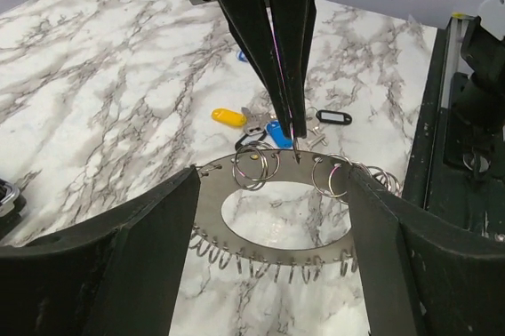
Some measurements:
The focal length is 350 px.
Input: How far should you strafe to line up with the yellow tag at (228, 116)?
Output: 6.9 cm left
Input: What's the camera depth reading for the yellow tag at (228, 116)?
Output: 45.0 cm
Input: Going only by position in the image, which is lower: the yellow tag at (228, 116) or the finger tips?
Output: the finger tips
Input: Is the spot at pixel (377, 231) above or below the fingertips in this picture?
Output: below
